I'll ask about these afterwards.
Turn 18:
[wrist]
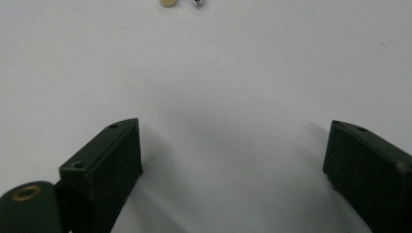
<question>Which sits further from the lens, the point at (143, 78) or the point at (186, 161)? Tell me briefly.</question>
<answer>I think the point at (143, 78).</answer>
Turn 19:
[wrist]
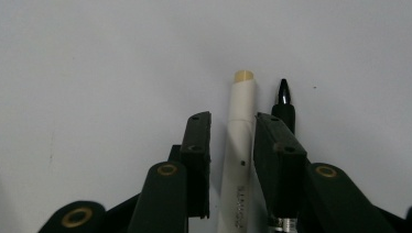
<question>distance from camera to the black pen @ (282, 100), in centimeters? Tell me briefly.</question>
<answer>Roughly 12.2 centimeters.</answer>
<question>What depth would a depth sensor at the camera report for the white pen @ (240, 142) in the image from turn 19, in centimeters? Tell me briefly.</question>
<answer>I'd estimate 9.2 centimeters.</answer>
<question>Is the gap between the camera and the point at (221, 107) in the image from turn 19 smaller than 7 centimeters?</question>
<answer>Nope.</answer>
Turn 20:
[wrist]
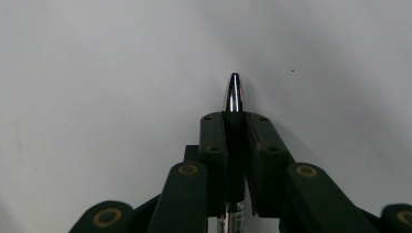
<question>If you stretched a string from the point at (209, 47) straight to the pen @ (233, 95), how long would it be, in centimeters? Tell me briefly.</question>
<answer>They're about 3.1 centimeters apart.</answer>
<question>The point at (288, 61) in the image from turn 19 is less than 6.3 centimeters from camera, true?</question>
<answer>Nope.</answer>
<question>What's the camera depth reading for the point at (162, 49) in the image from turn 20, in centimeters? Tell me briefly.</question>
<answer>I'd say 12.0 centimeters.</answer>
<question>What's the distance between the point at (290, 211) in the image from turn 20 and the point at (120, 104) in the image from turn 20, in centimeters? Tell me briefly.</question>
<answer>I'd say 9.2 centimeters.</answer>
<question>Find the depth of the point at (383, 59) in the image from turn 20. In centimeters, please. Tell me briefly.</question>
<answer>Depth: 11.4 centimeters.</answer>
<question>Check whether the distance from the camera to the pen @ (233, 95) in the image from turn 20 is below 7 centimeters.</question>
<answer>Nope.</answer>
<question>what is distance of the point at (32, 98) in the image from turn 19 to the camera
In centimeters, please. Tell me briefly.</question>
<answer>13.2 centimeters from the camera.</answer>
